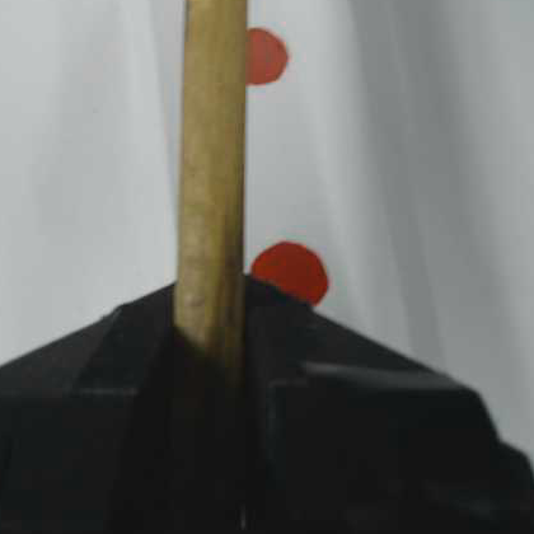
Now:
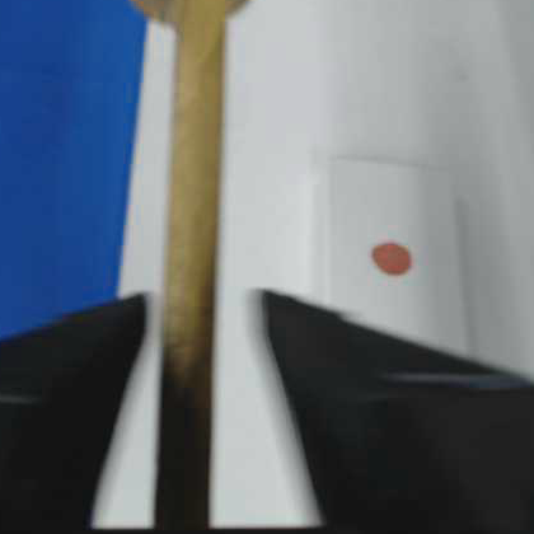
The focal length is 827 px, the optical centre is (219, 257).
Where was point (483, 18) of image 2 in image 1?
out of view
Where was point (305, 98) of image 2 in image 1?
out of view
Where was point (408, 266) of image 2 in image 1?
out of view
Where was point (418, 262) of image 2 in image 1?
out of view
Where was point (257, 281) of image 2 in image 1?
out of view
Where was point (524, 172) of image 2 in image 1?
out of view
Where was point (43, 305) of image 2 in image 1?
out of view
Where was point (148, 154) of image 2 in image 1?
out of view
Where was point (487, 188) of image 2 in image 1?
out of view
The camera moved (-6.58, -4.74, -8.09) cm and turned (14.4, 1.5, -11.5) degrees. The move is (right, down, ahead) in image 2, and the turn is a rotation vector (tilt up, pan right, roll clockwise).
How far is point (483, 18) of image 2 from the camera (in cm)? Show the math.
In image 1: out of view, so can't triangulate
Depth by eye ≈ 42.5 cm
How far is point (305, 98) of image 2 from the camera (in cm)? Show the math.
In image 1: out of view, so can't triangulate
Depth by eye ≈ 39.9 cm
